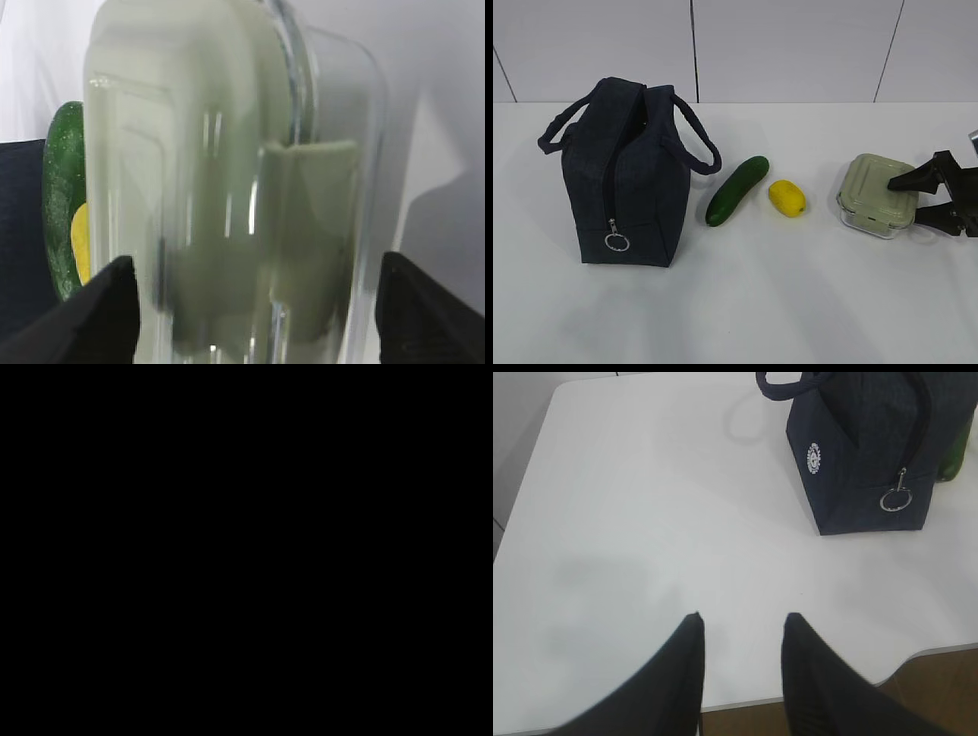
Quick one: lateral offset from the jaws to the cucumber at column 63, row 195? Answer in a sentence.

I'd say 122 millimeters to the left.

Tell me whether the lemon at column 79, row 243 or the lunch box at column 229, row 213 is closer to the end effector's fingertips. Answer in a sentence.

The lunch box is the nearer one.

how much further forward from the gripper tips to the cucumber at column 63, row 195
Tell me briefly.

176 millimeters ahead.

